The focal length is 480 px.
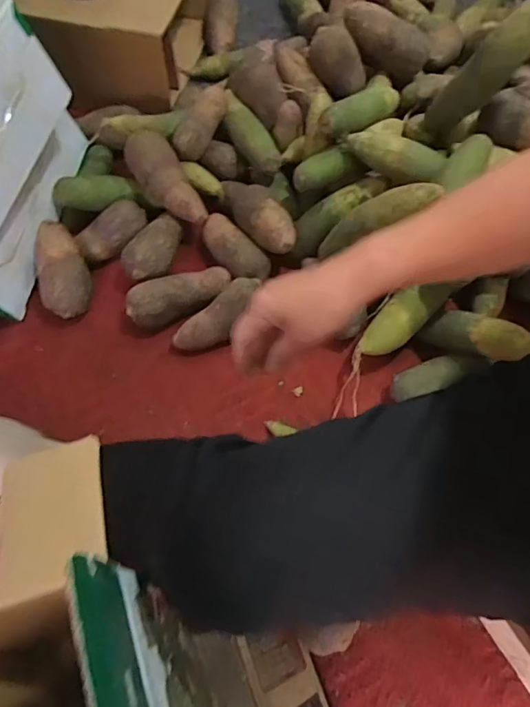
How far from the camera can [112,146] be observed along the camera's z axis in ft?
2.946

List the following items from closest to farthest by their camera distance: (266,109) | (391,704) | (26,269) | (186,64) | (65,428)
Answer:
1. (391,704)
2. (65,428)
3. (26,269)
4. (266,109)
5. (186,64)

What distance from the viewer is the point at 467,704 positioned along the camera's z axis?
540 millimetres

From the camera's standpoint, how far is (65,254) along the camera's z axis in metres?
0.729

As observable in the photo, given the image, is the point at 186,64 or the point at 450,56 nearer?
the point at 450,56

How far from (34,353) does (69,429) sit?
15.4cm

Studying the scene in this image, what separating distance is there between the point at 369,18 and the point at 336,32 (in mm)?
57

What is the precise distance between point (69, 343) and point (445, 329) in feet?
1.913

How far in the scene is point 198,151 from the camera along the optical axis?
0.818 meters

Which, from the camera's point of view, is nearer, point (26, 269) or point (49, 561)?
point (49, 561)

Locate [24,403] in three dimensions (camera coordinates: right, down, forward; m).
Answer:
(-0.355, 0.074, 0.703)

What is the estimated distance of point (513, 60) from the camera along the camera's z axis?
0.610 meters

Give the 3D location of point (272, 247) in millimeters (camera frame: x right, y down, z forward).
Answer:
(12, -166, 748)

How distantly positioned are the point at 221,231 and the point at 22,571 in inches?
23.82

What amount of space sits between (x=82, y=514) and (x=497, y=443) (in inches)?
12.45

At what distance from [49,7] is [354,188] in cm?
80.1

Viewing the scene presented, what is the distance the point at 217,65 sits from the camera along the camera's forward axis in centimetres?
98.0

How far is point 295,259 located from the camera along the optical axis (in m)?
0.786

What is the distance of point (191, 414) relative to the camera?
2.289 feet

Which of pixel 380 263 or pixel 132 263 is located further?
pixel 132 263

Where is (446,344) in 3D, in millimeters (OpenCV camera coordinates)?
(268, -13, 704)

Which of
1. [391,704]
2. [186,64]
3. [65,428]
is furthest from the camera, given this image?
[186,64]

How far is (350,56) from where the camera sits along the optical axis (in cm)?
82.6
